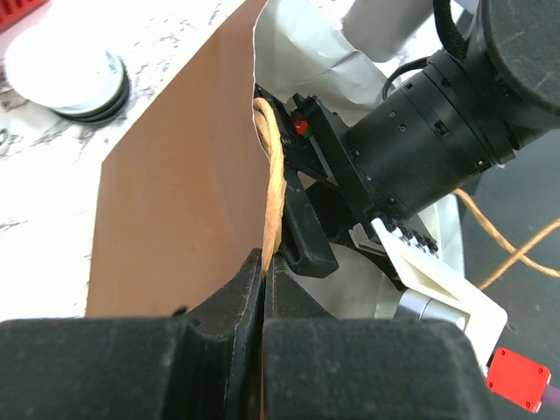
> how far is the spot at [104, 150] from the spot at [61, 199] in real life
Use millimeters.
69 mm
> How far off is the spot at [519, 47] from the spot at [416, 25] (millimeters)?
442 mm
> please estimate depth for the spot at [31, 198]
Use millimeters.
345 mm
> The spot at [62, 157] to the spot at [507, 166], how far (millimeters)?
654 mm
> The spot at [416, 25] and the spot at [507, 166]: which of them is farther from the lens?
the spot at [507, 166]
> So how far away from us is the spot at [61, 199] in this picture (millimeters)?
354 mm
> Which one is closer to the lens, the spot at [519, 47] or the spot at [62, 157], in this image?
the spot at [519, 47]
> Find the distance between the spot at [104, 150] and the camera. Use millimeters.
379 mm
